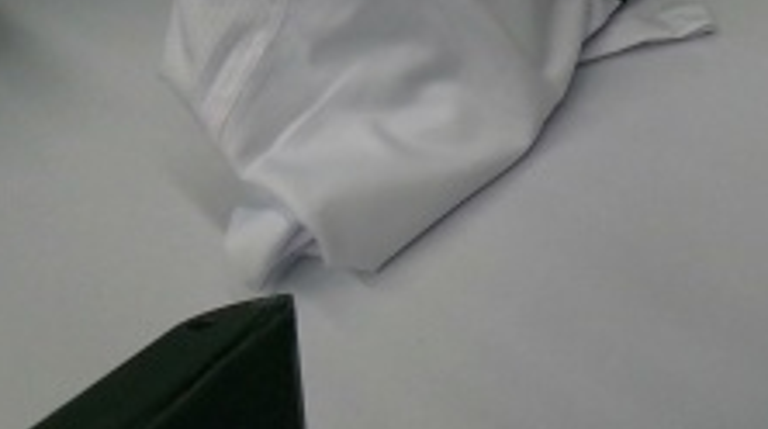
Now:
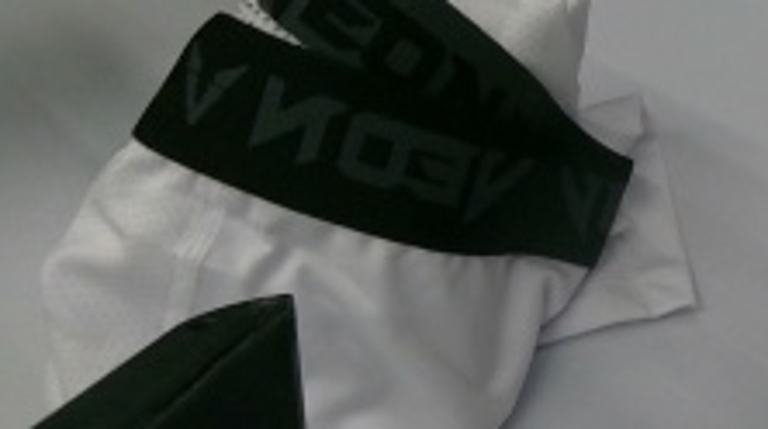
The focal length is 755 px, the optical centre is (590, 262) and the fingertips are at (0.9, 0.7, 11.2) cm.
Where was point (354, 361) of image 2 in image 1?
[435, 28]
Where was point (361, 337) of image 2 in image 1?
[442, 4]
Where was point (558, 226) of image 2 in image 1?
out of view
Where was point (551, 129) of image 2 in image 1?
out of view
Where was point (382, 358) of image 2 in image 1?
[458, 27]
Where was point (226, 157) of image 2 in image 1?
out of view
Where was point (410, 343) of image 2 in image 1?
[484, 6]
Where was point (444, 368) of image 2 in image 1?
[510, 39]
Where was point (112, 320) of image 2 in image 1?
out of view
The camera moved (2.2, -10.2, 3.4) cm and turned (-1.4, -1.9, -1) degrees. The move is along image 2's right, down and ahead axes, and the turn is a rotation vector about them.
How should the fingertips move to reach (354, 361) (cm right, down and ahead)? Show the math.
Same point in image 1: (435, 28)
Lens distortion: small
Without the rotation = (435, 28) rotated by (1.4, 1.9, 1) degrees = (464, 7)
Parallax in y = 7 - 361 = -354 px
Pixels from centre = 7 - 262 = -255 px
Depth = (focal length × move down - pixels from centre × move ahead) / parallax = (755 × (-10.2) - (-255) × 3.4) / (-354) = (-7701 - (-867)) / (-354) = -6834 / (-354) = 19.3 cm
Right of the camera = (x - centre x) × depth / focal length = (354 - 590) × 19.3 / 755 = -6.0 cm
Down from the camera = (y - centre y) × depth / focal length = (361 - 262) × 19.3 / 755 = 2.5 cm
From the fingertips = (right, down, depth) - fingertips = (-6.0, 2.5, 19.3) - (0.9, 0.7, 11.2) = (-6.9, 1.8, 8.1) cm
Between the fingers? no
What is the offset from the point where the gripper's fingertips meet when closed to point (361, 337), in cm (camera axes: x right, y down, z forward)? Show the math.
Same point in image 1: (442, 4)
Lens distortion: small
Without the rotation = (442, 4) rotated by (1.4, 1.9, 1) degrees = (471, -18)
Parallax in y = -18 - 337 = -355 px
Pixels from centre = -18 - 262 = -280 px
Depth = (focal length × move down - pixels from centre × move ahead) / parallax = (755 × (-10.2) - (-280) × 3.4) / (-355) = (-7701 - (-952)) / (-355) = -6749 / (-355) = 19.0 cm
Right of the camera = (x - centre x) × depth / focal length = (361 - 590) × 19.0 / 755 = -5.8 cm
Down from the camera = (y - centre y) × depth / focal length = (337 - 262) × 19.0 / 755 = 1.9 cm
From the fingertips = (right, down, depth) - fingertips = (-5.8, 1.9, 19.0) - (0.9, 0.7, 11.2) = (-6.7, 1.2, 7.8) cm
Between the fingers? no
